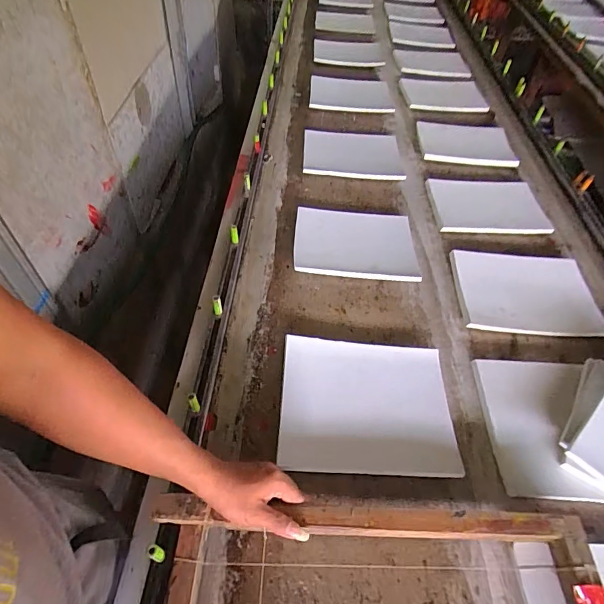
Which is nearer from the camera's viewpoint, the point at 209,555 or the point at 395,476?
the point at 209,555

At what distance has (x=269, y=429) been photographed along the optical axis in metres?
0.635

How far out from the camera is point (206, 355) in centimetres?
70.1

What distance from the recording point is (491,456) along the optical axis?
2.017 feet

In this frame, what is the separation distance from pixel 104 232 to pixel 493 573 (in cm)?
97.6

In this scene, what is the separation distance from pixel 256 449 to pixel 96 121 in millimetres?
734

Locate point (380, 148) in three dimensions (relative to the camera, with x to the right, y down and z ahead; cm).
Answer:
(21.4, -41.9, 110.8)

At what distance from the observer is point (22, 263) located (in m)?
0.656

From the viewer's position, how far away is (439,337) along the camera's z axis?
0.750 meters

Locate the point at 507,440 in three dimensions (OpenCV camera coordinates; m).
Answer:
(0.316, 0.213, 0.624)

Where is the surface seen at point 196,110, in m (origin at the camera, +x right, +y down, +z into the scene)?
(-0.382, -0.693, 1.472)

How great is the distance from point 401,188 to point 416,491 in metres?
0.702

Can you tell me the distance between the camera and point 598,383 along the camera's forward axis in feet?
2.112

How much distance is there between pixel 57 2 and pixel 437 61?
1202mm

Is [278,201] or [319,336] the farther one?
[278,201]

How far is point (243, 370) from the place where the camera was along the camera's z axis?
2.280 ft

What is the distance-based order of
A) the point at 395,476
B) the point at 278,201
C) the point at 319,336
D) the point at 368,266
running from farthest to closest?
the point at 278,201
the point at 368,266
the point at 319,336
the point at 395,476

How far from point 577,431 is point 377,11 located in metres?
1.722

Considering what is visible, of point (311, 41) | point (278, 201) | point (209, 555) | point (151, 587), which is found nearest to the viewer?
point (151, 587)

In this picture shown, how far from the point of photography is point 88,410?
0.395 m

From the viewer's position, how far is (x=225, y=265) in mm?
810

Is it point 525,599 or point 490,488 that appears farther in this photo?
point 490,488

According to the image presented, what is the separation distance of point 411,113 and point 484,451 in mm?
973
